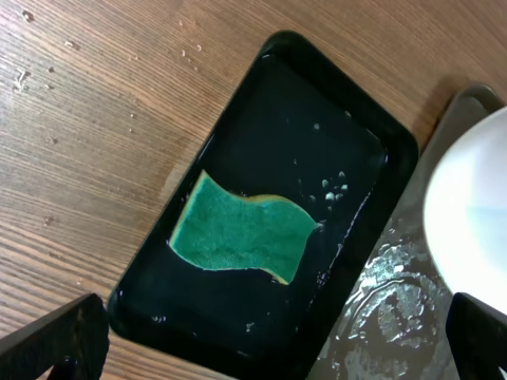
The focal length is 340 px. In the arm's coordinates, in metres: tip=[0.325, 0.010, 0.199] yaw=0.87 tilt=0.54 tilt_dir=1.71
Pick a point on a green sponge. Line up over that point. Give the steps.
Green sponge: at (238, 232)
Spot straight below the gripper: (183, 213)
Offset right in the picture ≈ 0.049 m
Offset up in the picture ≈ -0.020 m
Picture right, in the arm's axes = (cos(yaw), sin(yaw)) = (cos(0.87), sin(0.87)) = (0.645, 0.764)
Picture up, in the arm's axes = (-sin(yaw), cos(yaw)) = (-0.764, 0.645)
Move = offset right × picture right + offset up × picture up = 0.049 × (0.645, 0.764) + (-0.020) × (-0.764, 0.645) = (0.047, 0.025) m
Target = tip + move = (0.325, 0.010) + (0.047, 0.025) = (0.372, 0.035) m
Distance to move = √(0.047² + 0.025²) = 0.053 m
Already lined up (within 0.02 m)? 0.053 ≥ 0.02, so no
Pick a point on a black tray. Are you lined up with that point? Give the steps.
Black tray: at (303, 130)
Spot straight below the gripper: (183, 213)
Offset right in the picture ≈ 0.112 m
Offset up in the picture ≈ 0.076 m
Picture right, in the arm's axes = (cos(yaw), sin(yaw)) = (cos(0.87), sin(0.87)) = (0.645, 0.764)
Picture up, in the arm's axes = (-sin(yaw), cos(yaw)) = (-0.764, 0.645)
Move = offset right × picture right + offset up × picture up = 0.112 × (0.645, 0.764) + 0.076 × (-0.764, 0.645) = (0.014, 0.135) m
Target = tip + move = (0.325, 0.010) + (0.014, 0.135) = (0.339, 0.145) m
Distance to move = √(0.014² + 0.135²) = 0.136 m
Lined up (within 0.02 m)? 0.136 ≥ 0.02, so no
